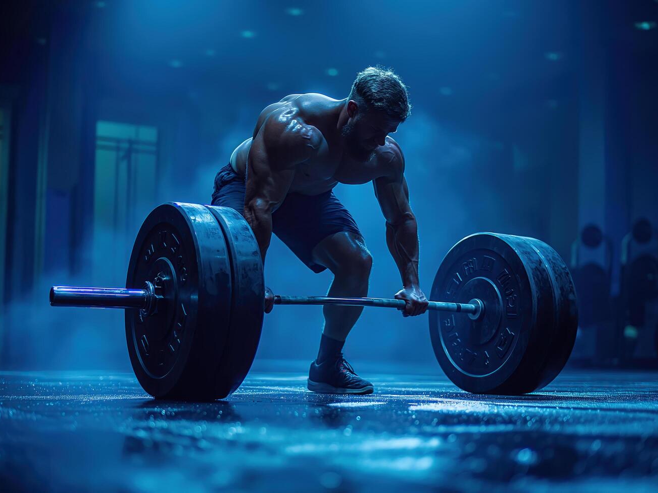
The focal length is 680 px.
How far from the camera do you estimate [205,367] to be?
1677mm

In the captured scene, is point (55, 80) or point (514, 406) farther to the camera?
point (55, 80)

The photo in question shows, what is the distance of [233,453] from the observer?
0.92 metres

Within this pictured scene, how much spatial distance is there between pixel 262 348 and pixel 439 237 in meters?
1.87

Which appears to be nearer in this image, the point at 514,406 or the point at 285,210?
the point at 514,406

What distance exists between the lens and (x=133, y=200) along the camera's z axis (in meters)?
5.38

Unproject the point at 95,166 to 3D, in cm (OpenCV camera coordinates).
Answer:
(-180, -61, 521)

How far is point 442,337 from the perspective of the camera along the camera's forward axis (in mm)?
2568

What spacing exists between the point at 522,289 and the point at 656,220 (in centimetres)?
373

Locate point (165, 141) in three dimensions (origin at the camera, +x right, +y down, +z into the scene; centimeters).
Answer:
(-134, -87, 557)

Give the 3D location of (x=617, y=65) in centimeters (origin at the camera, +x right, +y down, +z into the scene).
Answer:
(240, -151, 564)

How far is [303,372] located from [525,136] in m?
3.12

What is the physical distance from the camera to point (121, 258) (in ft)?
17.3

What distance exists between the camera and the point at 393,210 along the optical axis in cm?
252

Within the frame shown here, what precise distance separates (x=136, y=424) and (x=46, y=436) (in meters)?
0.18

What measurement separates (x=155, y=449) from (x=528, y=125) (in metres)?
5.59

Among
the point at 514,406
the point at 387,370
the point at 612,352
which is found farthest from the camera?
the point at 612,352

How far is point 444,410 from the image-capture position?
1576 mm

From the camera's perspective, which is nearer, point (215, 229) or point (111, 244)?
point (215, 229)

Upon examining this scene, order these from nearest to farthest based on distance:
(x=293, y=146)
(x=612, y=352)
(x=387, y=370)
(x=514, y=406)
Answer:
(x=514, y=406)
(x=293, y=146)
(x=387, y=370)
(x=612, y=352)

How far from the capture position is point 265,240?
7.03 feet

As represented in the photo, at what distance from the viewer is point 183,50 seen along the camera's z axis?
18.3ft

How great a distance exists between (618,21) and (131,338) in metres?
5.13
